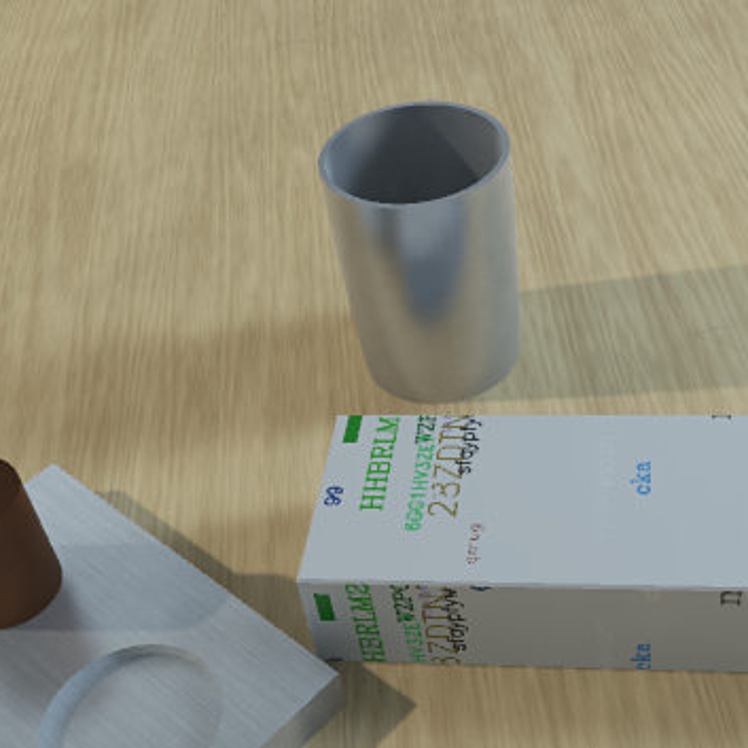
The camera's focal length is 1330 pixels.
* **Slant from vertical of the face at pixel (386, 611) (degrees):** 0 deg
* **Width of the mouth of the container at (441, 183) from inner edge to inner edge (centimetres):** 5.4 cm
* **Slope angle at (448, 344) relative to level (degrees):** 87 deg
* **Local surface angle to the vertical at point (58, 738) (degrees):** 89 deg
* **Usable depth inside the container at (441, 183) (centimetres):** 7.3 cm
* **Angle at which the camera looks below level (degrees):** 41 deg
